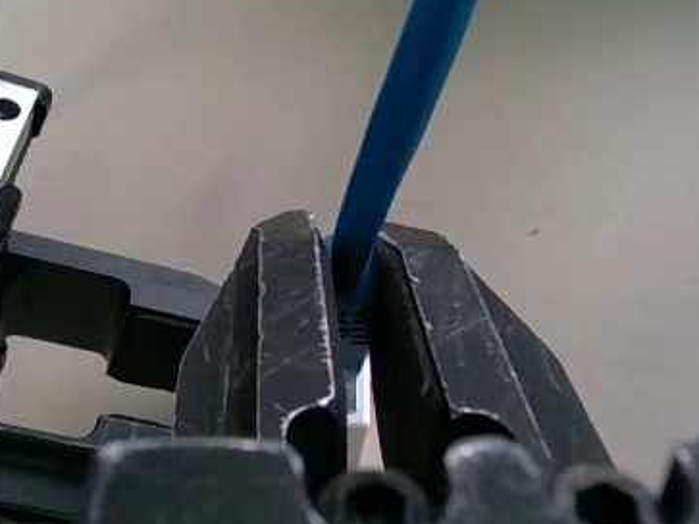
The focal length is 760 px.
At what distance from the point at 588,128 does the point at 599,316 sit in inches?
1.62

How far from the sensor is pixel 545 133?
0.161 meters

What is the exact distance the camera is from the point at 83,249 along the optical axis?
13.2 centimetres

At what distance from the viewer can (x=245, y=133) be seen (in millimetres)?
183

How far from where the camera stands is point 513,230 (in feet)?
0.504

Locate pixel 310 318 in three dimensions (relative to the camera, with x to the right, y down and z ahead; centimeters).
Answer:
(-0.4, 0.5, 7.2)

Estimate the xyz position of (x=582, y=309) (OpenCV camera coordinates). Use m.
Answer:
(0.042, 0.008, 0.144)

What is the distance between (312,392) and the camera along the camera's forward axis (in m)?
0.064

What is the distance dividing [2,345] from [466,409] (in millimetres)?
98

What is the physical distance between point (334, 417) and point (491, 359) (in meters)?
0.017

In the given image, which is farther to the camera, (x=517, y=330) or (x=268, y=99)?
(x=268, y=99)

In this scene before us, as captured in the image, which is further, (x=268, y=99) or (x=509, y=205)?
(x=268, y=99)

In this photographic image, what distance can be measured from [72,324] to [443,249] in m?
0.078

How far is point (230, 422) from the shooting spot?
0.062m

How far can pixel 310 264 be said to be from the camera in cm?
8.0

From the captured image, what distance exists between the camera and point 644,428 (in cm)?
13.2

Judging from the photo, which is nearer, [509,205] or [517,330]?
[517,330]
